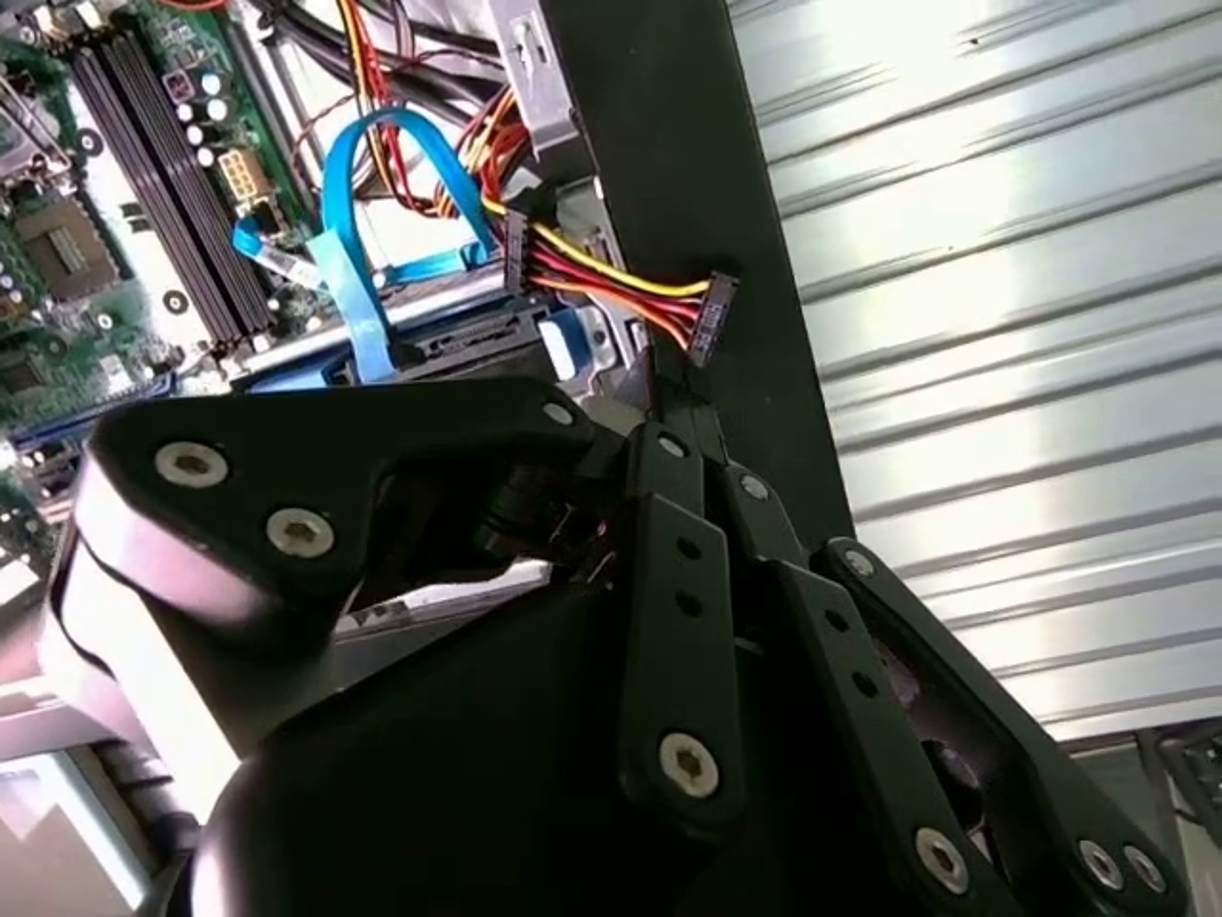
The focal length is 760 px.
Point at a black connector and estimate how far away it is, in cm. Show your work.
Position in the image: (715, 306)
Opposite edges: (694, 362), (726, 276)
Apparent span = √((726 - 694)² + (362 - 276)²) = 92 px
Actual span ≈ 2.0 cm
Depth = focal length · actual span / apparent span = 760 · 2.0 / 92 = 16.5 cm
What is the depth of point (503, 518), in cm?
11.1
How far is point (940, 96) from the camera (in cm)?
30.4
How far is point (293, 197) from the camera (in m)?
0.333
